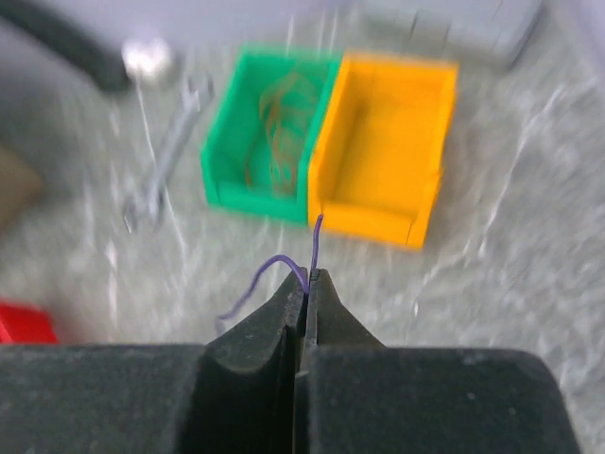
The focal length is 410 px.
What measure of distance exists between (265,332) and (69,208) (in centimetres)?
56.0

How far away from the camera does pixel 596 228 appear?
0.39m

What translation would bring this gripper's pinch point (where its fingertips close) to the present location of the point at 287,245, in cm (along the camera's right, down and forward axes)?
(-1.9, 0.3, 31.6)

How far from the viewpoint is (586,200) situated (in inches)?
15.89

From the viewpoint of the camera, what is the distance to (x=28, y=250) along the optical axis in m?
0.55

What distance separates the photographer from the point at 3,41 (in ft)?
1.81

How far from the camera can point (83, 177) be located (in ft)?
1.87

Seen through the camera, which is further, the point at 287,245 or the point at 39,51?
the point at 39,51

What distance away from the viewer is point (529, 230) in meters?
0.41

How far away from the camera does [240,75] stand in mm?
464

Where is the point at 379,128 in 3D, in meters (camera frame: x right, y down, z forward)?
(0.092, -0.118, 0.484)

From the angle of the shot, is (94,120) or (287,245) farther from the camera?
(94,120)

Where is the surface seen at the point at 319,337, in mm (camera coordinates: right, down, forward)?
(3, 22, 82)

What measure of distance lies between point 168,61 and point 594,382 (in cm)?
62.1

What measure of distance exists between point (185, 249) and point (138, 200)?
9.9cm

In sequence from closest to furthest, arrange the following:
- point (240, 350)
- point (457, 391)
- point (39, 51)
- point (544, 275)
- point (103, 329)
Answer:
1. point (457, 391)
2. point (240, 350)
3. point (544, 275)
4. point (103, 329)
5. point (39, 51)

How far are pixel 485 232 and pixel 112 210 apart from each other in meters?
0.45

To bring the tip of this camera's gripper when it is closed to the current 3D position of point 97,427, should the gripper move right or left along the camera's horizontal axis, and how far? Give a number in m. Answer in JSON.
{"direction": "left", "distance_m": 0.017}

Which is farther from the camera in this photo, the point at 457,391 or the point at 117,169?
the point at 117,169

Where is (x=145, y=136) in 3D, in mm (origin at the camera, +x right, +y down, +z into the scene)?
(-214, -123, 569)

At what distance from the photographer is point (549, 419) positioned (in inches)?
1.13

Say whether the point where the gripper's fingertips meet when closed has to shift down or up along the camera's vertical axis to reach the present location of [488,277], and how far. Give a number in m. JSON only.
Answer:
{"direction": "down", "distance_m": 0.033}

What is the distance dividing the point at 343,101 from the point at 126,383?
1.409 feet

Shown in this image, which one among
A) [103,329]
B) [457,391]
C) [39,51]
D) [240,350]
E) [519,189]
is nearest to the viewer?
[457,391]

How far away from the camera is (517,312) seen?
1.262 feet

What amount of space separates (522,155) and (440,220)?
11.7cm

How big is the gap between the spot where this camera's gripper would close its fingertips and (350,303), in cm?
28.8
